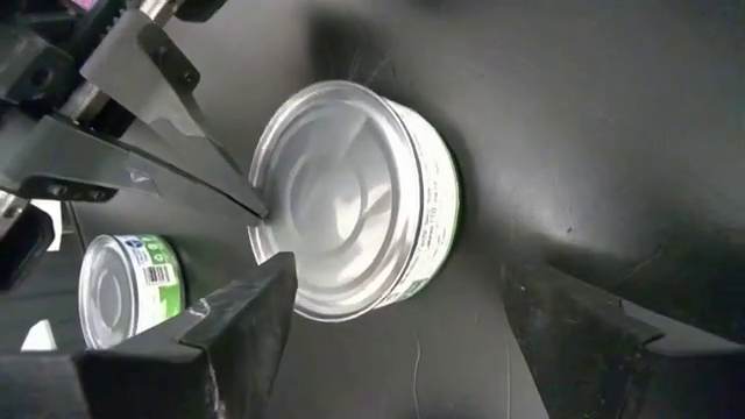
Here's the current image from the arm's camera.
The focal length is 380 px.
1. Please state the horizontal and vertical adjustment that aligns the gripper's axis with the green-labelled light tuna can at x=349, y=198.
1.8 centimeters to the left and 1.1 centimeters up.
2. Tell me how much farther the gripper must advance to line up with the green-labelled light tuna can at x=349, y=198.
3.4 centimeters.
